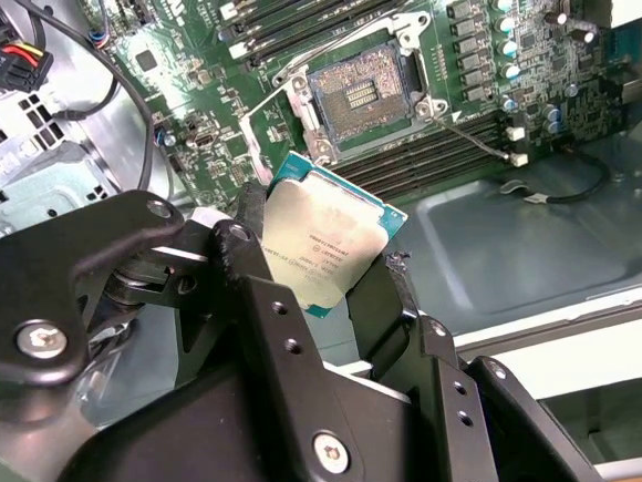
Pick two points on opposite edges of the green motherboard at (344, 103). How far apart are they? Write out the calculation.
True size: about 31.0 cm
Edge pixels: (148, 103), (622, 103)
Size in pixels = 622 - 148 = 474 px
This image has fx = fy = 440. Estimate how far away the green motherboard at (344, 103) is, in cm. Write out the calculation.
Depth = focal length * true size / size in pixels = 440 * 31.0 / 474 = 28.8 cm
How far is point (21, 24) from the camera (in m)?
0.271
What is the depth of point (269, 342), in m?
0.076
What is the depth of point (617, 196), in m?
0.257
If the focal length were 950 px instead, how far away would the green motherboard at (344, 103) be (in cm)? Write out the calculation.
Depth = focal length * true size / size in pixels = 950 * 31.0 / 474 = 62.1 cm
